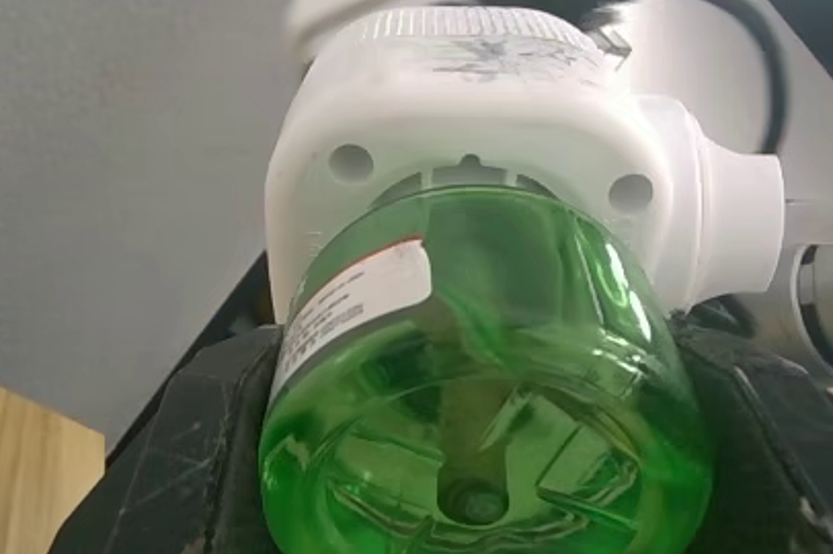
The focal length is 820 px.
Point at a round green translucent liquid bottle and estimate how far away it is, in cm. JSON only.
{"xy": [485, 456], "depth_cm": 7.7}
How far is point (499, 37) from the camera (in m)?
0.117
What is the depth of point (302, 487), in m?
0.078
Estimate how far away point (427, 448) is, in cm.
7.6
